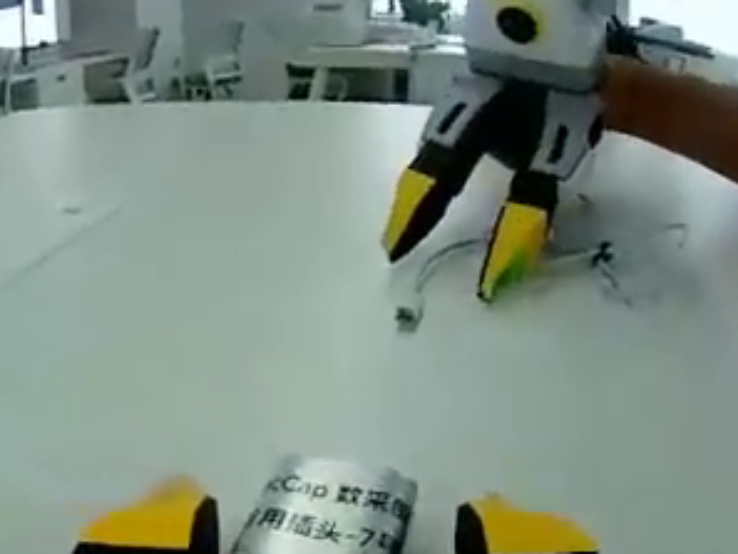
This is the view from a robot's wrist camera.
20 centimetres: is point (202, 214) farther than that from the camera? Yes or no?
Yes.
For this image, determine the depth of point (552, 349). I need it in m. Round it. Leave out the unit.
0.22
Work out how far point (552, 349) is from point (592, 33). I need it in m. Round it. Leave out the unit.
0.17
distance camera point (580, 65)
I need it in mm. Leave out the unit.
250
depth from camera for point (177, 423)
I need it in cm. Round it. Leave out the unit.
17
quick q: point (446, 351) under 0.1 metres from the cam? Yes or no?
No.
